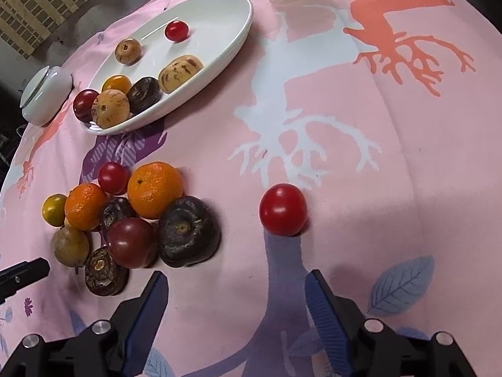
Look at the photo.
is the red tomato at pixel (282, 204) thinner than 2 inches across Yes
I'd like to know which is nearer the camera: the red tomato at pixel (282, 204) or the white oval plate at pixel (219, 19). The red tomato
